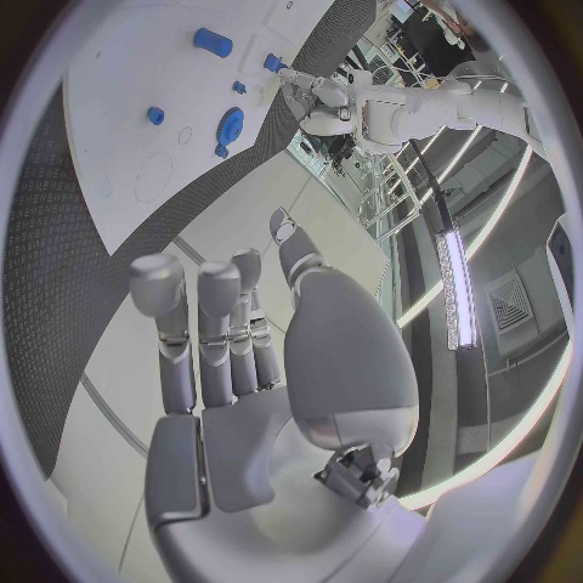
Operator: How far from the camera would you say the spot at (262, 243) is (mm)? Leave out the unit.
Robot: 1064
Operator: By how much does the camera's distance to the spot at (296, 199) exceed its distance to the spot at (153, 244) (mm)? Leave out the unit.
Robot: 898
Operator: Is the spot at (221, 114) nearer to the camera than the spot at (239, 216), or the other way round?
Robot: spot at (221, 114)
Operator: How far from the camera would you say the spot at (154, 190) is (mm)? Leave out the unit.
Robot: 152
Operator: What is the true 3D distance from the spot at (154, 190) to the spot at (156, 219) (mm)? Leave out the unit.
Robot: 62
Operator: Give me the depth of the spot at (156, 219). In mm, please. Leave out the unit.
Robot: 199
